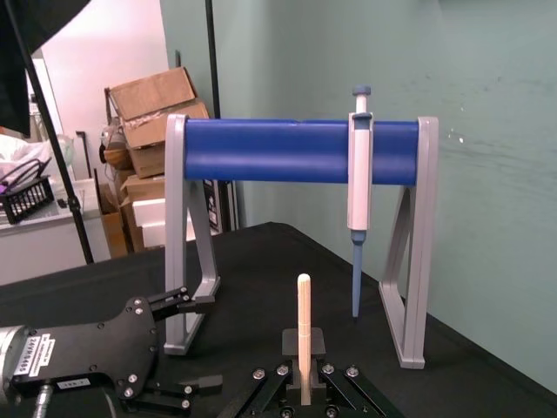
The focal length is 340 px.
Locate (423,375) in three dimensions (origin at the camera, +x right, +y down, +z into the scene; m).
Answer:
(0.160, 0.183, 0.385)

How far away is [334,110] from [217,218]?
864 mm

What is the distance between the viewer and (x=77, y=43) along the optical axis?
6.730 feet

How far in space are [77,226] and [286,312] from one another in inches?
30.36

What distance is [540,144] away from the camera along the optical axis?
560mm

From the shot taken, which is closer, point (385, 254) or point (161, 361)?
point (161, 361)

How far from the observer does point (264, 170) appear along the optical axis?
1.256 ft

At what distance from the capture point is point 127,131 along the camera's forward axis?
150.5cm

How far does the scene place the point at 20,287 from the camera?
21.49 inches

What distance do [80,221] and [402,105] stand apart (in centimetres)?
91.2

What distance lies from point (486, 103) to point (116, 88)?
144.5cm

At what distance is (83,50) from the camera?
6.806 feet

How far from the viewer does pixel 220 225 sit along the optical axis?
1622 millimetres

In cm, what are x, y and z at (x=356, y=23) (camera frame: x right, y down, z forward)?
(18.3, -46.7, 83.4)

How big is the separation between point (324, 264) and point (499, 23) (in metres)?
0.506

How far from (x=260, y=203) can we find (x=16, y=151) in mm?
886

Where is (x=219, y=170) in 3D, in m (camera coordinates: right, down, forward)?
(-0.070, -0.050, 0.386)

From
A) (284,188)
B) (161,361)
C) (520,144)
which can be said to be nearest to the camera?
(161,361)

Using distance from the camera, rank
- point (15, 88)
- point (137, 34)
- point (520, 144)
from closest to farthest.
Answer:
point (520, 144) < point (15, 88) < point (137, 34)

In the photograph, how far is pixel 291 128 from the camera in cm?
37.5

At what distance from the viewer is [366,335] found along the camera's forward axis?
0.447 meters

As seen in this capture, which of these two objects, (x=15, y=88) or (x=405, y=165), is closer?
(x=405, y=165)

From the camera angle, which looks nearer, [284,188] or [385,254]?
[385,254]
